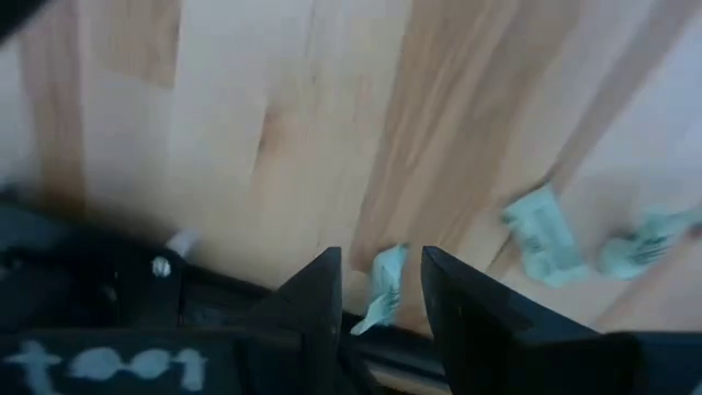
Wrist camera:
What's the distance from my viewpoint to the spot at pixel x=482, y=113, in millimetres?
158 mm.
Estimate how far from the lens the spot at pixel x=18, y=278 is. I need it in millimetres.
169 mm.
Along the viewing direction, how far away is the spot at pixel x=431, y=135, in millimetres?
164 mm.
